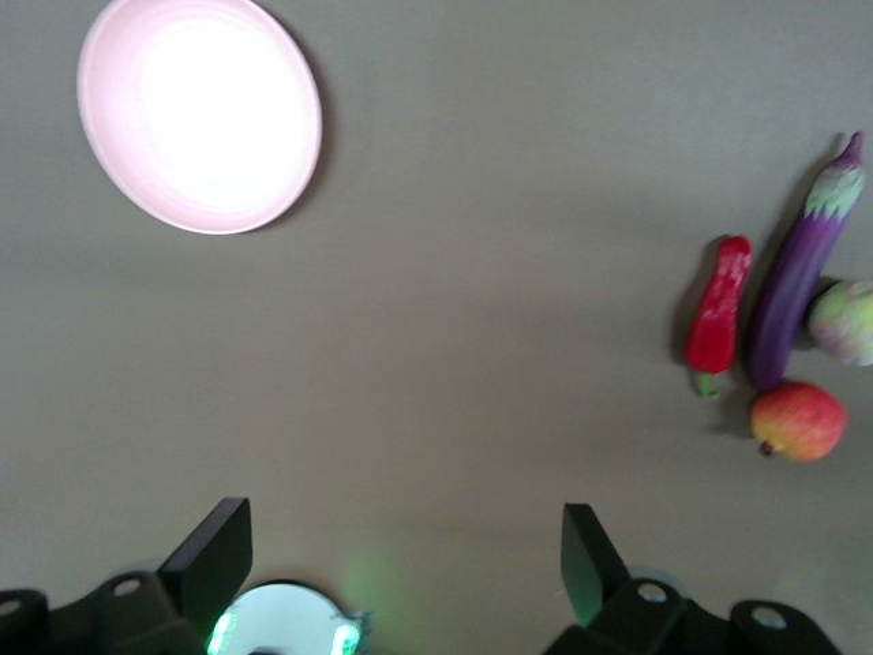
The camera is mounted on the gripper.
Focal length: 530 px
> I'm aiming for the red chili pepper near (711,347): left or right from here?
right
> Lateral shift needed to align the end effector with the pink plate near (201,108)? Measure in cm. Number only. Positive means right.
-19.8
> Along the direction of approach, how far does the red chili pepper near (711,347) lie ahead of the tips? Measure in cm. Number only.
34.7
